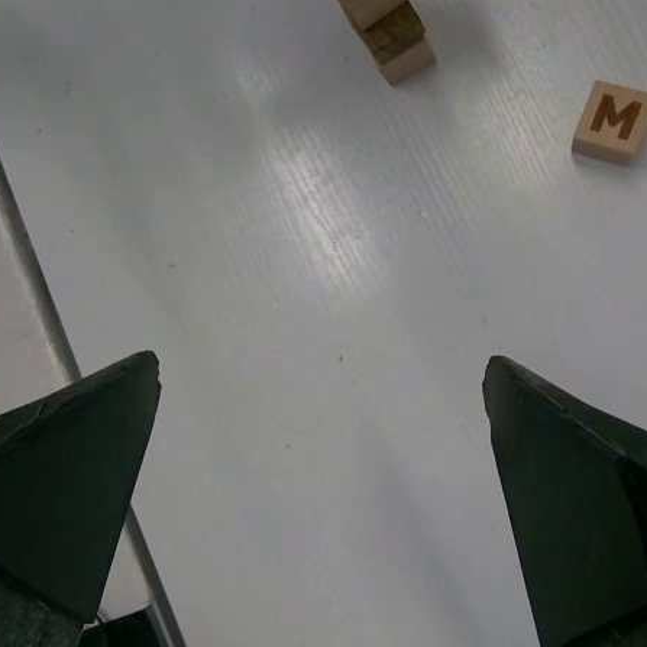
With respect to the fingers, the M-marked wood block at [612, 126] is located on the right.
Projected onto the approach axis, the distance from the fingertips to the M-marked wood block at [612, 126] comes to 156 millimetres.
